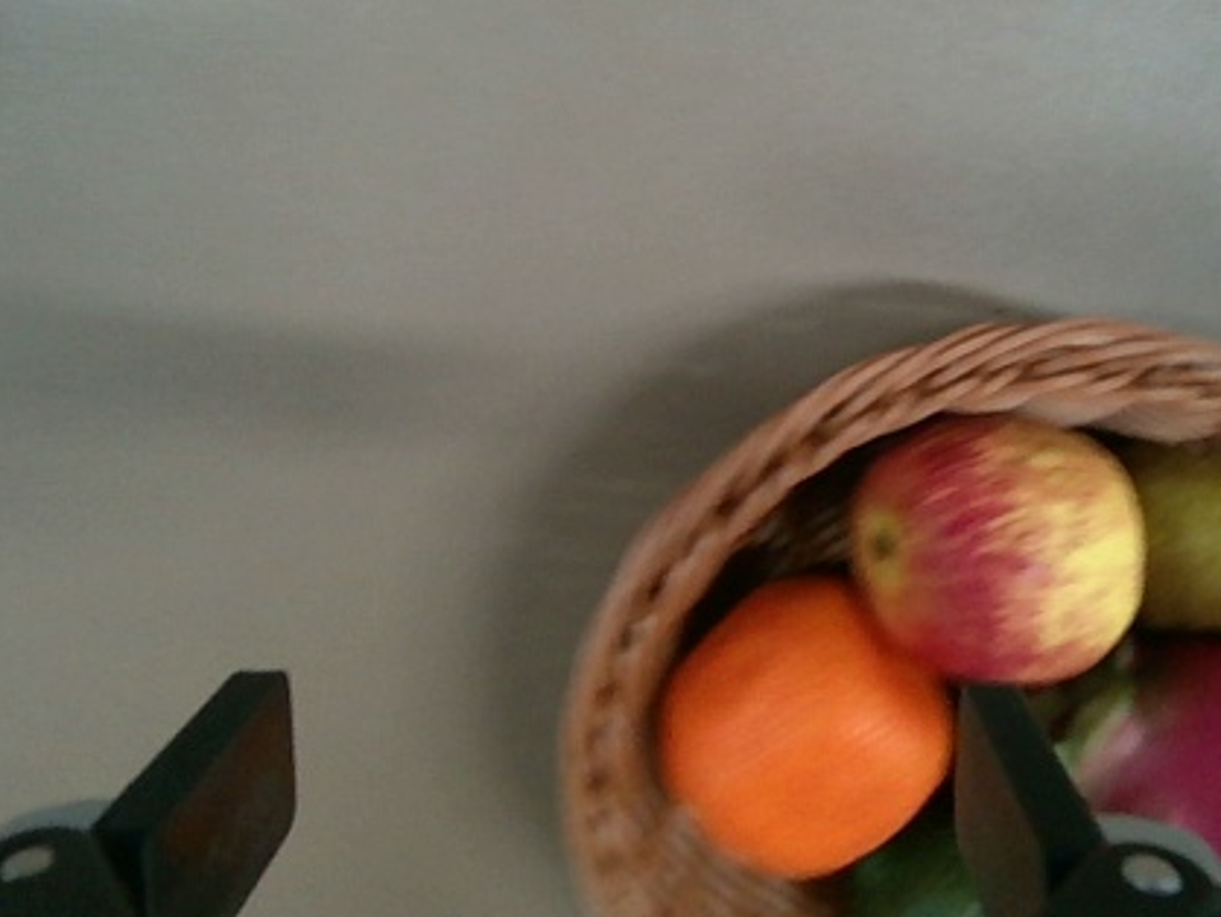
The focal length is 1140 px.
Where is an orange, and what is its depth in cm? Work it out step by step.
Position in the image: (807, 728)
Edge pixels: (704, 636), (895, 833)
Span in the image = sqrt((895 - 704)^2 + (833 - 636)^2) = 274 px
Actual span ≈ 6.8 cm
Depth = focal length * actual span / span in the image = 1140 * 6.8 / 274 = 28.3 cm
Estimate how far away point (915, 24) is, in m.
0.31
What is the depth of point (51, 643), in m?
0.34
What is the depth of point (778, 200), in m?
0.32
